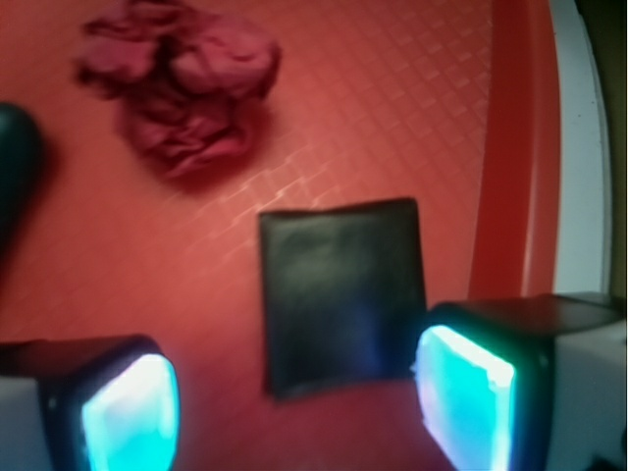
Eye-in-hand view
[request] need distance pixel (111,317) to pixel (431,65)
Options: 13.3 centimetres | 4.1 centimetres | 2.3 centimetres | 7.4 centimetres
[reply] 13.3 centimetres
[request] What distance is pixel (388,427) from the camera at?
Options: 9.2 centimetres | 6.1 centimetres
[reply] 9.2 centimetres
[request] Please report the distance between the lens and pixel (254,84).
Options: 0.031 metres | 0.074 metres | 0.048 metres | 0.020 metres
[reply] 0.074 metres
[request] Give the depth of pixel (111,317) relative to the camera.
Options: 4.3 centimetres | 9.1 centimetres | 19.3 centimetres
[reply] 9.1 centimetres
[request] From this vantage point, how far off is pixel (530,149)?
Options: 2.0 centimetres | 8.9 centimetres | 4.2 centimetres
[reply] 8.9 centimetres
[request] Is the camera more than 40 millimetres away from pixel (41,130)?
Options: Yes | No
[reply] Yes
